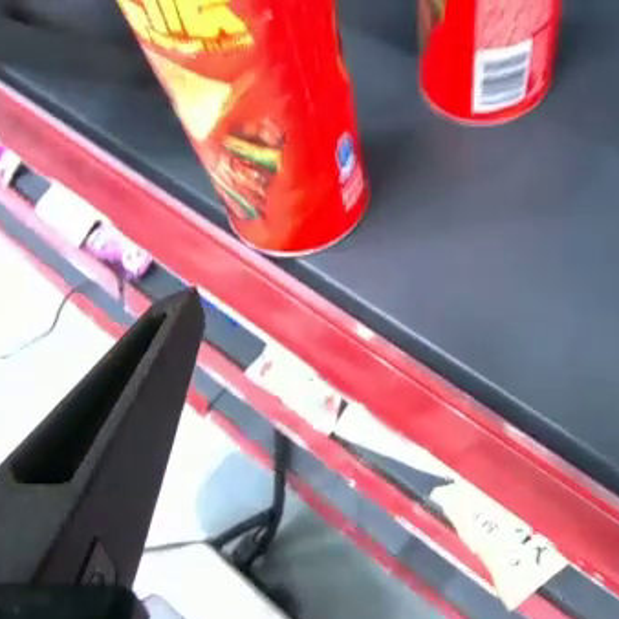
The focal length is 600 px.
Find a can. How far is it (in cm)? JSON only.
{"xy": [242, 54], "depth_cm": 16.5}
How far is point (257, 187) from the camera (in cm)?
21.6
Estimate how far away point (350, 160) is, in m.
0.227
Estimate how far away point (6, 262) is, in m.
1.429
